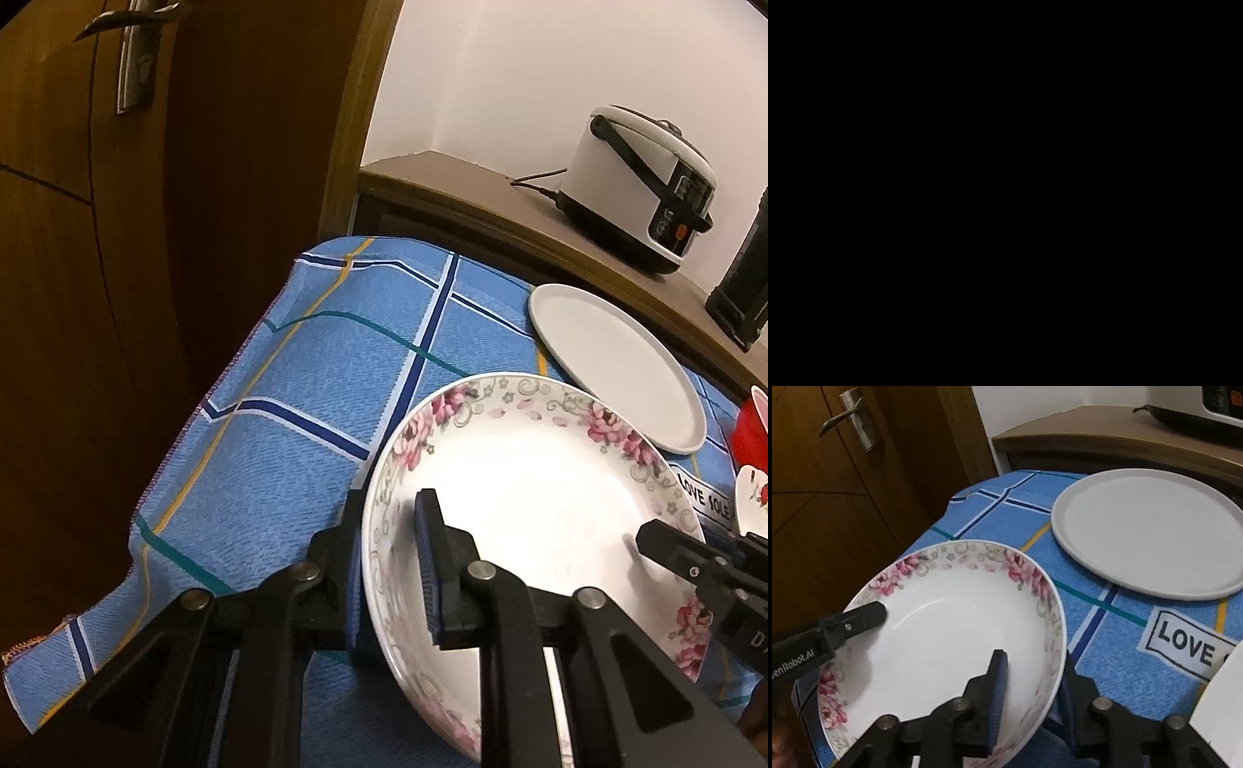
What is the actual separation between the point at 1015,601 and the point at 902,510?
18.76 inches

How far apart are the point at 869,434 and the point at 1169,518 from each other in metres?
0.544

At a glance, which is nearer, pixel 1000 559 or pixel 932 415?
pixel 1000 559

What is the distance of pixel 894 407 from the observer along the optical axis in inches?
13.95

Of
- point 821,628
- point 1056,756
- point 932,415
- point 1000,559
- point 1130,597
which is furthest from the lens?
point 932,415

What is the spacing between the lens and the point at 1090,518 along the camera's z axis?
21.0 cm

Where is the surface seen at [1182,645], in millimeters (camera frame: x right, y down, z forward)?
(100, 38, 111)

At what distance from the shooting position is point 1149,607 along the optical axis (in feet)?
0.443

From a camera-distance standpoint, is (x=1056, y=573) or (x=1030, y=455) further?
(x=1030, y=455)

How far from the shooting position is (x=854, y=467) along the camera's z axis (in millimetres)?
398

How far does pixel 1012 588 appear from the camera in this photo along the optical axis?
0.156m

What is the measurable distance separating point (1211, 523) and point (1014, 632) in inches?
8.00

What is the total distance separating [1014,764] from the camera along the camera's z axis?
93 mm

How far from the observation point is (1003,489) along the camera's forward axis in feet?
0.948

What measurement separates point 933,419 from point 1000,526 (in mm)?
254

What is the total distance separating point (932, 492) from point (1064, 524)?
377mm

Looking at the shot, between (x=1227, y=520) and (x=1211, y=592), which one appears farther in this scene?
(x=1227, y=520)

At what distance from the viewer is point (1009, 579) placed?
0.520ft

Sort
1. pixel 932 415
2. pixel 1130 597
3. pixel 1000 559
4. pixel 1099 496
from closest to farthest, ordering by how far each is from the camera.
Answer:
pixel 1130 597 → pixel 1000 559 → pixel 1099 496 → pixel 932 415

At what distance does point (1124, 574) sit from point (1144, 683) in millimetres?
77

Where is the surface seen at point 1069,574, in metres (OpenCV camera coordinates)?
(0.044, -0.002, 0.173)

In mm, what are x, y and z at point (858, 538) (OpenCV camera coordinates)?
(-324, -90, 458)

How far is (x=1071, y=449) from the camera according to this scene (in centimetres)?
31.4
